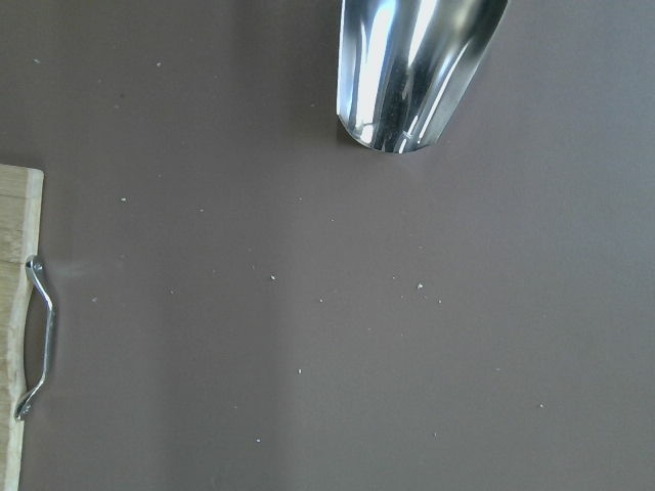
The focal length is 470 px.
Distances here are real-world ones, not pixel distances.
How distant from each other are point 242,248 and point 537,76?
0.763 feet

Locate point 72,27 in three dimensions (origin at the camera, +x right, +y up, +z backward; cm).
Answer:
(-17.7, 15.0, -32.5)

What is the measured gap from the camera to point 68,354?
13.43 inches

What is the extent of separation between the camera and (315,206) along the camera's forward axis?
12.93 inches

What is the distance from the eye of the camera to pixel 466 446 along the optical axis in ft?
1.10

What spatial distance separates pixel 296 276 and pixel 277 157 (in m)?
0.08

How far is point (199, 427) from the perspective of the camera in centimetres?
34.2

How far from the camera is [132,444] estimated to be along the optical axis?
13.56 inches

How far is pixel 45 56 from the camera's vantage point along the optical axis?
1.072 ft

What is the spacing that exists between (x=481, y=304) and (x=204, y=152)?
22.0cm

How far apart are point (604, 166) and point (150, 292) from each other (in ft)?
1.07

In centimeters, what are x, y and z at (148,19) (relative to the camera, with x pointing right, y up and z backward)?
(-12.3, 15.3, -32.3)

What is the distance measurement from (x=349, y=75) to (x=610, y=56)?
177 millimetres

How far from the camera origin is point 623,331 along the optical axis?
1.076 feet

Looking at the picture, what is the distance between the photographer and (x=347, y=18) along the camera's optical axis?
286 millimetres

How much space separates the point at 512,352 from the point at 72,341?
12.34 inches

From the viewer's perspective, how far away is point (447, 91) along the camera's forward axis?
29.4 centimetres

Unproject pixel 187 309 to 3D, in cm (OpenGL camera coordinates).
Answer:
(-10.0, -4.7, -33.6)
